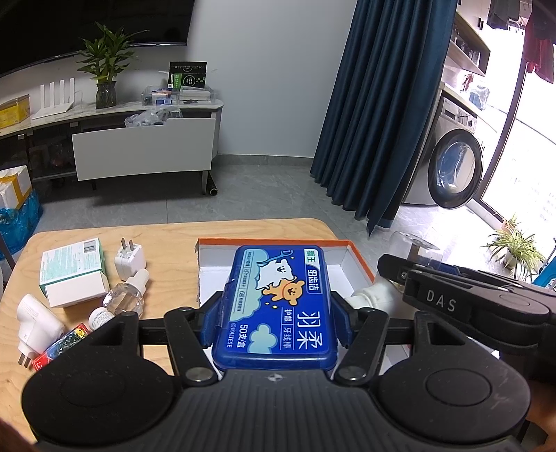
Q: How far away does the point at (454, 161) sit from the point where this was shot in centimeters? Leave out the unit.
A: 134
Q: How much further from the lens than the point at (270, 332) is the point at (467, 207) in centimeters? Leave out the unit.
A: 198
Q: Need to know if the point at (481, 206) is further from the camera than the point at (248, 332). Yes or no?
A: Yes
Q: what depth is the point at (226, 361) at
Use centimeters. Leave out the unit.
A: 10
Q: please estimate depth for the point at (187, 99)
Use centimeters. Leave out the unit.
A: 105
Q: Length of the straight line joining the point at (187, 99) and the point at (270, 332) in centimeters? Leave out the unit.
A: 124
